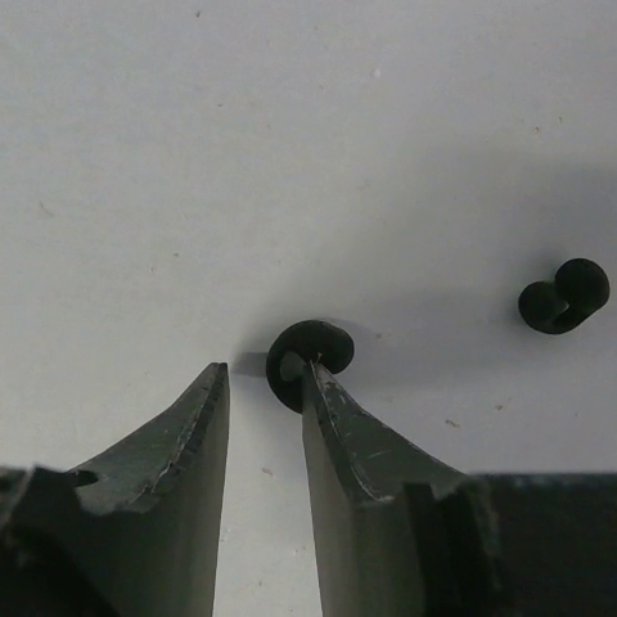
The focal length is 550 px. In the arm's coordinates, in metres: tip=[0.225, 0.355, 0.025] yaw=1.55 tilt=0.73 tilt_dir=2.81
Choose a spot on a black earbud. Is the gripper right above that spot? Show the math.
Black earbud: pixel (559, 302)
Spot straight below the gripper: (259, 367)
Error right in the image ≈ 0.095 m
Error up in the image ≈ 0.015 m
Image right, in the arm's axes = (cos(yaw), sin(yaw)) = (cos(1.55), sin(1.55)) = (0.021, 1.000)
Image up, in the arm's axes = (-sin(yaw), cos(yaw)) = (-1.000, 0.021)
Move = error right × image right + error up × image up = 0.095 × (0.021, 1.000) + 0.015 × (-1.000, 0.021) = (-0.013, 0.095) m
New position = tip + move = (0.225, 0.355) + (-0.013, 0.095) = (0.212, 0.450) m
Distance to move = √((-0.013)² + 0.095²) = 0.096 m
Lined up (within 0.02 m)? 0.096 ≥ 0.02, so no
